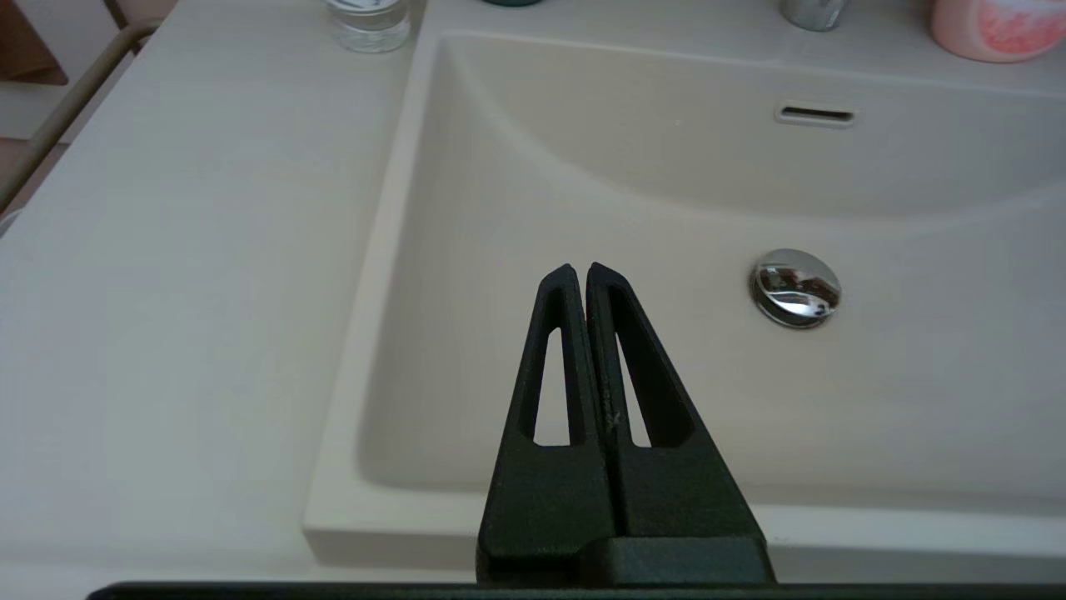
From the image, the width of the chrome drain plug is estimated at 6.7 cm.
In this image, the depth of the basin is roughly 45.2 cm.
